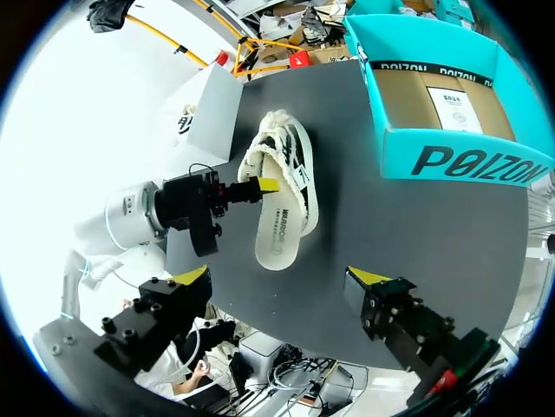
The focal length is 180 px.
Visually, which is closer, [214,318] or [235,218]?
[235,218]

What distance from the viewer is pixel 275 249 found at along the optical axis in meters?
0.265

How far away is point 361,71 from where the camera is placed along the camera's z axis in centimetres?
31.2

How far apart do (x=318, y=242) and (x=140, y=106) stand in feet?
5.343

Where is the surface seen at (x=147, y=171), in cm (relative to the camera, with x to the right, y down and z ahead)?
(-110.6, -29.8, 122.9)

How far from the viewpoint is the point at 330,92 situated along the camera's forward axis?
0.344m

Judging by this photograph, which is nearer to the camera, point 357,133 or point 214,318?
point 357,133

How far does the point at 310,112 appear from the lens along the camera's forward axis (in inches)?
14.29

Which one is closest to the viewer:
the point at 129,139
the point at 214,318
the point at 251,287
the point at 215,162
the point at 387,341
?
the point at 387,341

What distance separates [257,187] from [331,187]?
13.4 centimetres

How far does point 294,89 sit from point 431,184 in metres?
0.378

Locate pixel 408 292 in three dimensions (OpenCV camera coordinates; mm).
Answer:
(61, 40, 63)

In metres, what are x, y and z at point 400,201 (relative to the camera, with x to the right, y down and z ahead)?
(0.197, -0.008, 0.252)

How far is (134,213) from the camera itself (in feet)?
0.624

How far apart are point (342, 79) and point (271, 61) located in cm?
174.4

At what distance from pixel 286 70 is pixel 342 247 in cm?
48.8

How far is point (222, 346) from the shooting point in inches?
41.98

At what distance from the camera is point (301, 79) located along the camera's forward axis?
1.281 feet

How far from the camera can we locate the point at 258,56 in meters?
1.531

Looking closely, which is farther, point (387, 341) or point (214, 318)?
point (214, 318)

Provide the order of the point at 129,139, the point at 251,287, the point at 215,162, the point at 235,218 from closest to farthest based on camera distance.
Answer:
the point at 251,287 → the point at 235,218 → the point at 215,162 → the point at 129,139

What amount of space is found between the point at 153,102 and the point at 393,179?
1.703 meters

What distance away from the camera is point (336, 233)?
0.299 meters
